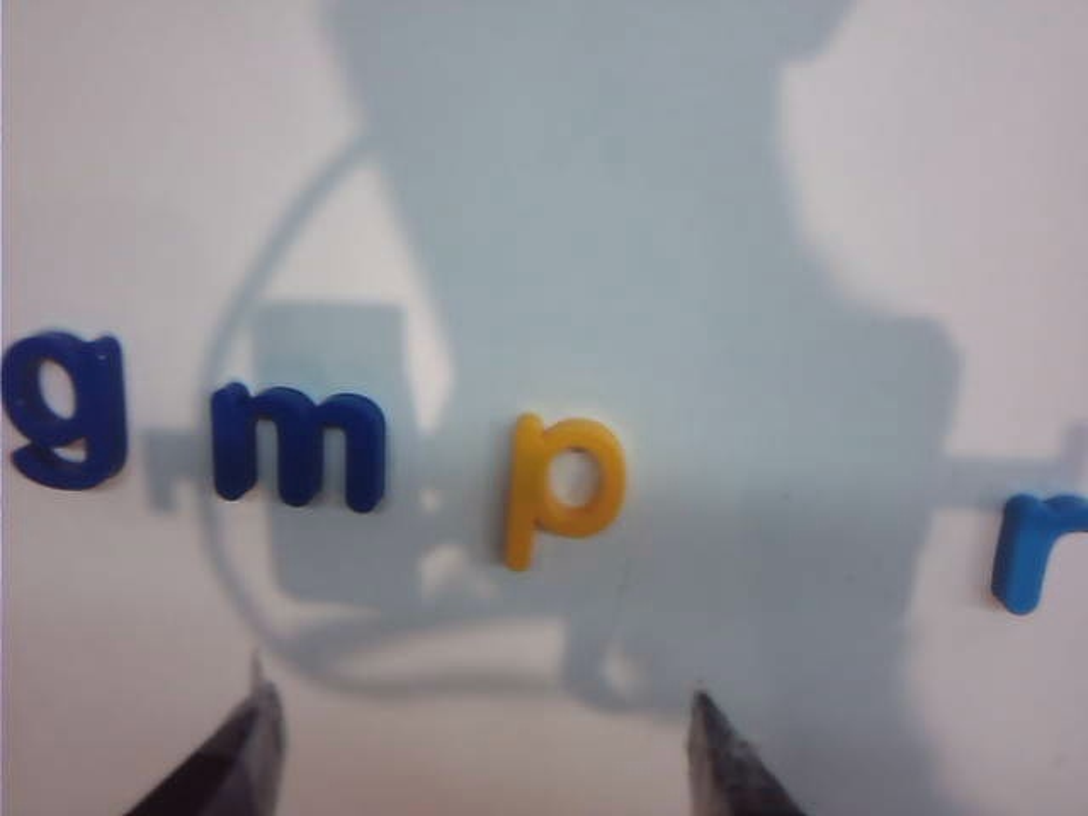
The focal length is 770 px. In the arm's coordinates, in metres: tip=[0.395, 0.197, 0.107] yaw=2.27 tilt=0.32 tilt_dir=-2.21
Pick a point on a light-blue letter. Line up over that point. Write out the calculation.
Light-blue letter: pixel (1036, 544)
Spot straight below the gripper: (536, 520)
Offset right in the image ≈ 0.095 m
Offset up in the image ≈ 0.001 m
Image right, in the arm's axes = (cos(yaw), sin(yaw)) = (cos(2.27), sin(2.27)) = (-0.644, 0.765)
Image up, in the arm's axes = (-sin(yaw), cos(yaw)) = (-0.765, -0.644)
Move = offset right × image right + offset up × image up = 0.095 × (-0.644, 0.765) + 0.001 × (-0.765, -0.644) = (-0.062, 0.072) m
New position = tip + move = (0.395, 0.197) + (-0.062, 0.072) = (0.333, 0.269) m
Length of the move = √((-0.062)² + 0.072²) = 0.095 m
Lined up before moving (within 0.02 m)? 0.095 ≥ 0.02, so no
